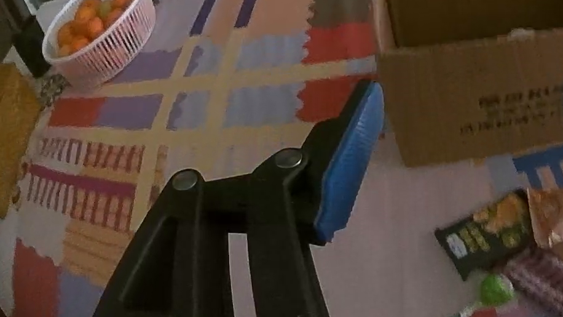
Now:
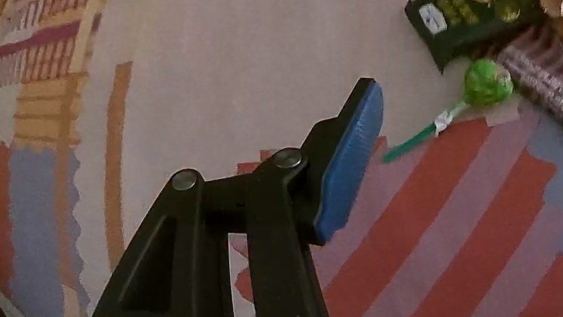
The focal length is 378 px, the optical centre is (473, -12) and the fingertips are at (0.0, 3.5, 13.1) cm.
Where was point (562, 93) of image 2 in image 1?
[549, 292]
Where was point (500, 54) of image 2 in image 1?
[505, 267]
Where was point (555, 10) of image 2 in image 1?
[544, 242]
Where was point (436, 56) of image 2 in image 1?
[459, 270]
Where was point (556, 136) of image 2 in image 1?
out of view
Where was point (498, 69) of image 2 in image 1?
[504, 277]
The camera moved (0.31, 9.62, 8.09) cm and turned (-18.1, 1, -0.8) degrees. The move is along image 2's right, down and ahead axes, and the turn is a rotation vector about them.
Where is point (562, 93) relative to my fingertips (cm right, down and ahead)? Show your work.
In image 1: (549, 292)
Lens distortion: too large to triangulate
Estimated depth ≈ 19.3 cm
Right of the camera ≈ 4.8 cm
Down from the camera ≈ 5.6 cm
Offset = (right, down, depth) - fingertips = (4.8, 5.6, 19.3) - (0.0, 3.5, 13.1) = (4.8, 2.1, 6.2) cm
Is that point where the fingertips would close? no
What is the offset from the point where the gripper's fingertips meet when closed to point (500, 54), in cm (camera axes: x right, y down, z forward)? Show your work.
In image 1: (505, 267)
Lens distortion: too large to triangulate
Estimated depth ≈ 20.8 cm
Right of the camera = (x - centre x) · depth / focal length = (500 - 473) · 20.8 / 378 = 1.5 cm
Down from the camera = (y - centre y) · depth / focal length = (54 - (-12)) · 20.8 / 378 = 3.6 cm
Offset = (right, down, depth) - fingertips = (1.5, 3.6, 20.8) - (0.0, 3.5, 13.1) = (1.5, 0.1, 7.7) cm
Is that point where the fingertips would close? no
